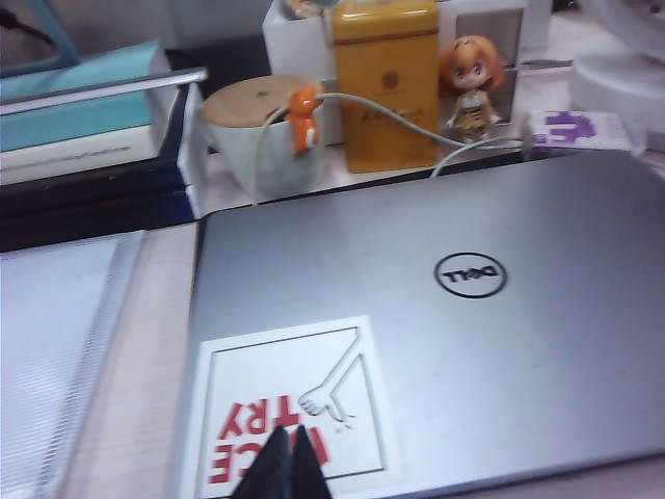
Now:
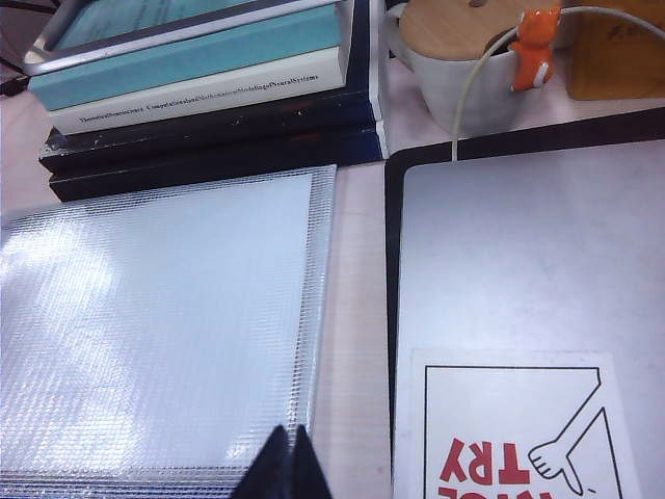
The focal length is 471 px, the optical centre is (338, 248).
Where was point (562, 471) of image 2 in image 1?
[326, 407]
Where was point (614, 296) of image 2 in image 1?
[369, 278]
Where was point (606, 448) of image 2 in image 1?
[362, 382]
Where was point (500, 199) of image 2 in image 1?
[286, 227]
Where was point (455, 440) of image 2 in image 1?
[234, 404]
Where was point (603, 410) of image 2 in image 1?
[360, 355]
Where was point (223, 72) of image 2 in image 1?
[37, 145]
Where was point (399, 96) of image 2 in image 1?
[215, 177]
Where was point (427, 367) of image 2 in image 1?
[214, 352]
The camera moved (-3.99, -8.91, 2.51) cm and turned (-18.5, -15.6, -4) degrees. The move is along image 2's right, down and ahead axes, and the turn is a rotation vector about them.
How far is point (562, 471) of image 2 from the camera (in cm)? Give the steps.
In image 1: (326, 407)
Lens distortion: small
With the camera's turn undone = (326, 407) rotated by (18.5, 15.6, 4) degrees = (449, 254)
Parallax in y = 254 - 471 = -217 px
Pixels from centre = 254 - 248 = 6 px
Depth = (focal length * move down - pixels from centre * move ahead) / parallax = (471 * (-8.91) - 6 * 2.51) / (-217) = (-4196.61 - 15.06) / (-217) = -4211.67 / (-217) = 19.4 cm
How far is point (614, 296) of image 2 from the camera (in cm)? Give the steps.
In image 1: (369, 278)
Lens distortion: small
With the camera's turn undone = (369, 278) rotated by (18.5, 15.6, 4) degrees = (511, 127)
Parallax in y = 127 - 296 = -169 px
Pixels from centre = 127 - 248 = -121 px
Depth = (focal length * move down - pixels from centre * move ahead) / parallax = (471 * (-8.91) - (-121) * 2.51) / (-169) = (-4196.61 - (-303.71)) / (-169) = -3892.9 / (-169) = 23.0 cm
